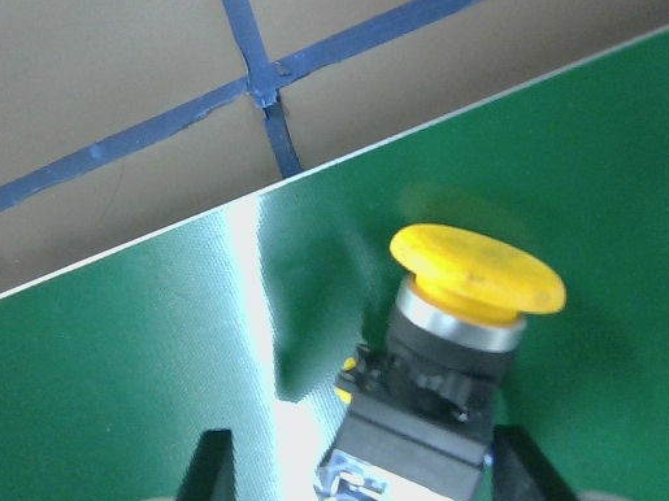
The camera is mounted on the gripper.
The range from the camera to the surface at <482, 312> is 5.5 in.
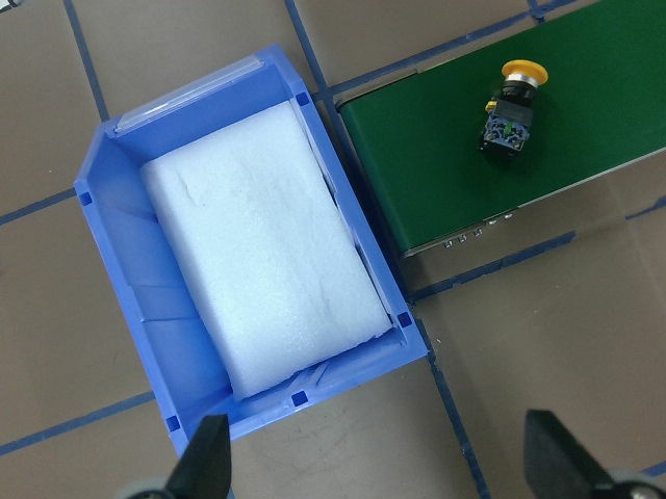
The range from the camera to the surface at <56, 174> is 20.8 in.
